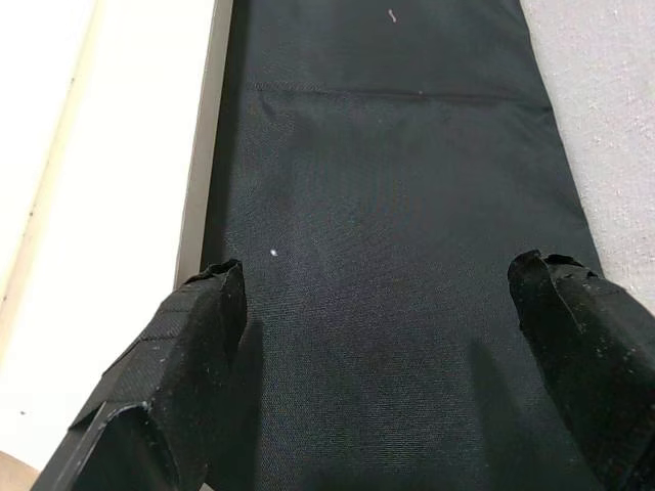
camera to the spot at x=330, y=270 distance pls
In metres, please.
0.164 metres
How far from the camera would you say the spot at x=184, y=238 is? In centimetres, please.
13.6 centimetres
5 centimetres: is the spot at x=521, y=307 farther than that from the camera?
Yes
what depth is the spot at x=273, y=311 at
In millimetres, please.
152 millimetres
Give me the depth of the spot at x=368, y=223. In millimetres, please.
175 millimetres
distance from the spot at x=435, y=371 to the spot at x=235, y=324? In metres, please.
0.086 metres
